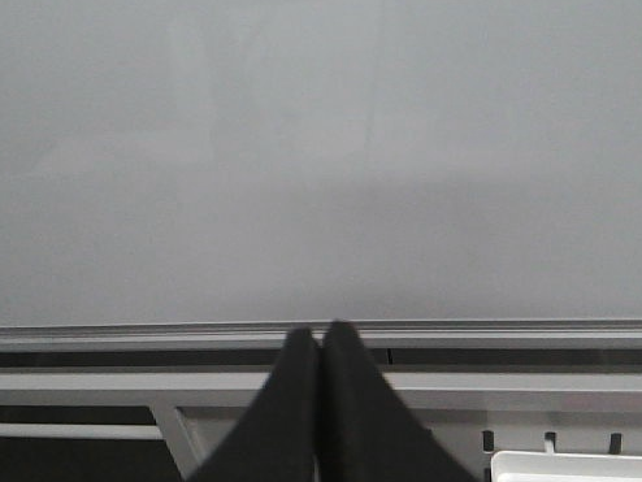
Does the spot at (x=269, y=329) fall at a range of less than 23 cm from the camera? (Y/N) N
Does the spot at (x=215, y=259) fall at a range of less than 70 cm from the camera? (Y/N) Y
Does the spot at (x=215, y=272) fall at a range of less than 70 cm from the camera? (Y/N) Y
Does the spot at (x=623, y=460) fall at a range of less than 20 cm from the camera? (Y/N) N
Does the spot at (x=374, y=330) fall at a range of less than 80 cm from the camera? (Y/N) Y
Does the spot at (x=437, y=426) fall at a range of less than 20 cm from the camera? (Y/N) N
